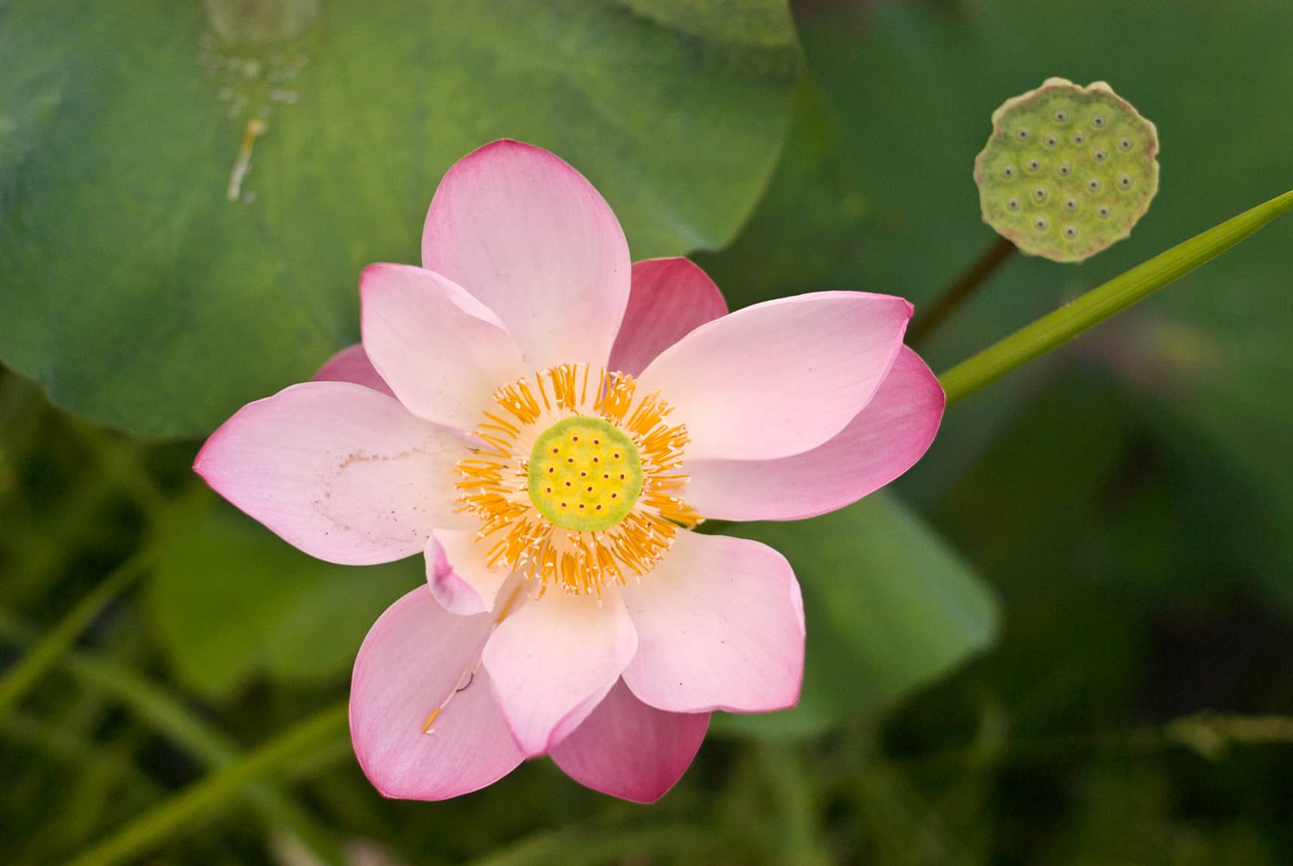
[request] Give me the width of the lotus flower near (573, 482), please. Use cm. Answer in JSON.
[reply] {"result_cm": 19.9}
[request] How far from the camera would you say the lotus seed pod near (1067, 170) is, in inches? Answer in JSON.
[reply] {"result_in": 19.7}
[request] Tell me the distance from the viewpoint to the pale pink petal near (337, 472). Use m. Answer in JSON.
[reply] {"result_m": 0.473}
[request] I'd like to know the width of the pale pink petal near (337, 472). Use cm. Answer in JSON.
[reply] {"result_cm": 5.3}
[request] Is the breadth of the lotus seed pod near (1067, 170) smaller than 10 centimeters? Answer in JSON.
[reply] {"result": true}
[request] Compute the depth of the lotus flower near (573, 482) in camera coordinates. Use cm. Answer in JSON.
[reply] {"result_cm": 49.5}
